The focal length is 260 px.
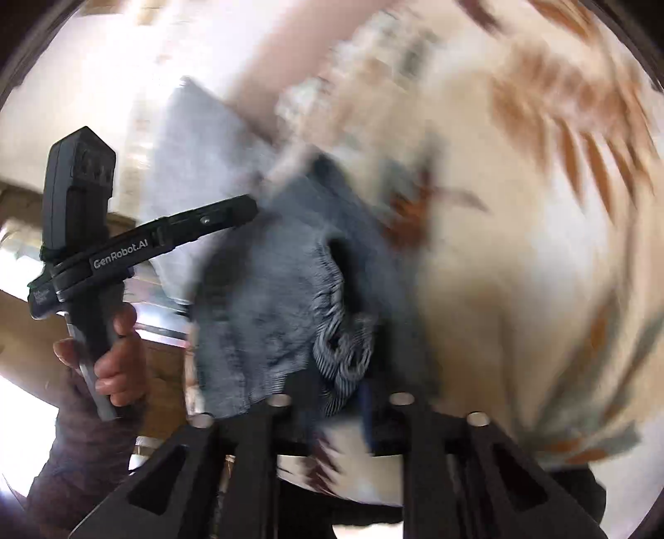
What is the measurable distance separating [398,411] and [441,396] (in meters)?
0.05

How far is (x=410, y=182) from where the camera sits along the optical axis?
0.16 metres

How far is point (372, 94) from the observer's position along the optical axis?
0.23m

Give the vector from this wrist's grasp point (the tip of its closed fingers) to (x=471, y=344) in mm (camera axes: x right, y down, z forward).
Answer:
(62, -8, -24)

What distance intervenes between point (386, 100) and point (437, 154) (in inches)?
4.55

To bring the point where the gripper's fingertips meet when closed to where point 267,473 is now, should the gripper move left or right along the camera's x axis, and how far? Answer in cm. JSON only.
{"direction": "left", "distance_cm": 1.8}

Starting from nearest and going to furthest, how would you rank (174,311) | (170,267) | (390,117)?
(390,117), (170,267), (174,311)

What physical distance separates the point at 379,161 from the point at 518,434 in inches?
8.32

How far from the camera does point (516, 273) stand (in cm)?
9.5

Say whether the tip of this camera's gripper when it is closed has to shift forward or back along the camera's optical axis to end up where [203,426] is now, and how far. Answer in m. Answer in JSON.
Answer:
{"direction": "back", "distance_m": 0.067}

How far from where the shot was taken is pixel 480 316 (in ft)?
0.34

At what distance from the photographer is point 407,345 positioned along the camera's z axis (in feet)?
0.41

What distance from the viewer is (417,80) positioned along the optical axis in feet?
0.61

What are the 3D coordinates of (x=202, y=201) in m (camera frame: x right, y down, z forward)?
(-0.314, -0.191, 0.516)

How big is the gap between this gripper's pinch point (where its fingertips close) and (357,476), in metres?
0.10

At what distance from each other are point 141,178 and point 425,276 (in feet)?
4.50

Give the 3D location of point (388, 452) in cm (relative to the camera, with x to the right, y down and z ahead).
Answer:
(1.7, 5.4, 6.7)

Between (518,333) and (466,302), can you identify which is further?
(466,302)

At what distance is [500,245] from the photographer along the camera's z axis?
0.339ft

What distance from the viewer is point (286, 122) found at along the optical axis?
1.763 ft

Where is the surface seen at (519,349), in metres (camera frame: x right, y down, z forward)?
(0.079, 0.028, 0.087)

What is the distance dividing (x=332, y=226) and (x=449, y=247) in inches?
3.40

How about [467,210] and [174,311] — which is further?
[174,311]

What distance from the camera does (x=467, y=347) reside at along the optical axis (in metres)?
0.11

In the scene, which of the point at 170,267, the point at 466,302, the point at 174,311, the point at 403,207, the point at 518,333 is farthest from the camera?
the point at 174,311

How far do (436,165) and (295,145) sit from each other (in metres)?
0.36

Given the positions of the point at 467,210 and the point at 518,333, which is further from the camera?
the point at 467,210
